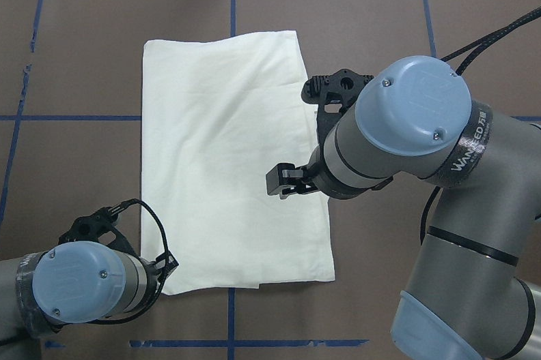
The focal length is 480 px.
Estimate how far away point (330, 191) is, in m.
0.532
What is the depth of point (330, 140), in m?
0.485
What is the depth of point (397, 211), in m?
0.839
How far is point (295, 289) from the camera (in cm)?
78.9
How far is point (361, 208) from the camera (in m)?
0.840
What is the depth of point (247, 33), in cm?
94.7
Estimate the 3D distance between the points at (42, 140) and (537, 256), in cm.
90.1
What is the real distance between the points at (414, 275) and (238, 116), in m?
0.542
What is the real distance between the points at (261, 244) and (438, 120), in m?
0.490
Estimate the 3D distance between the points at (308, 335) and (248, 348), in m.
0.098
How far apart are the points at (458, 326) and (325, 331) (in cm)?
40.8
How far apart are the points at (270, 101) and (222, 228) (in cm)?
26.3
